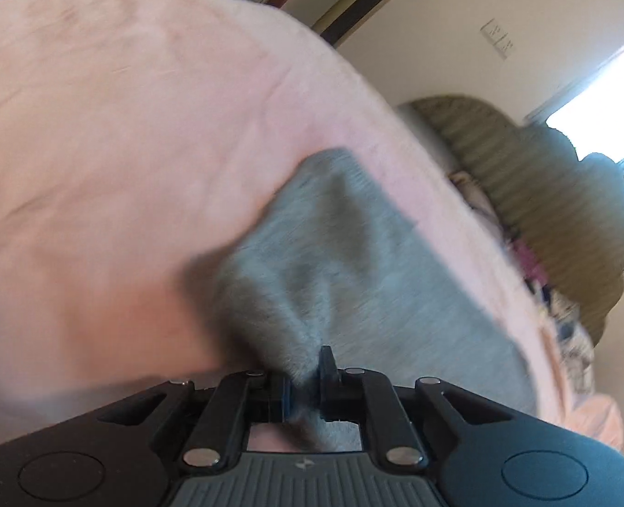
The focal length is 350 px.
Taking depth into account, what's the distance between the bed near <101, 151> and the surface at <562, 104>?
(1) 173.3 cm
(2) 594.7 cm
(3) 321.1 cm

(1)

distance from camera to the bed near <101, 151>?
(1) 8.7 cm
(2) 14.5 cm

(2)

So is the surface at <478, 196> further from the camera than 200 cm, would you say?
(1) Yes
(2) No

(2)

The small grey knit garment near <345, 252> is how far from the camera?
(1) 34.9 cm
(2) 79.7 cm
(3) 23.1 cm
(4) 52.7 cm

(3)

Please tell me whether the surface at <123, 365> or the surface at <117, 485> is farther from the camera.
(1) the surface at <123, 365>
(2) the surface at <117, 485>

(1)

Which is at a greater distance from the camera, the surface at <562, 104> or the surface at <105, 319>?
(1) the surface at <105, 319>
(2) the surface at <562, 104>

(2)

Estimate the real-world distance between the small grey knit garment near <345, 252> and the surface at <527, 38>.
(1) 78.5 cm
(2) 298.6 cm
(3) 153.1 cm

(3)

Identify the one closer to the camera: the surface at <527, 38> or the surface at <490, 193>.
(1) the surface at <490, 193>
(2) the surface at <527, 38>

(2)

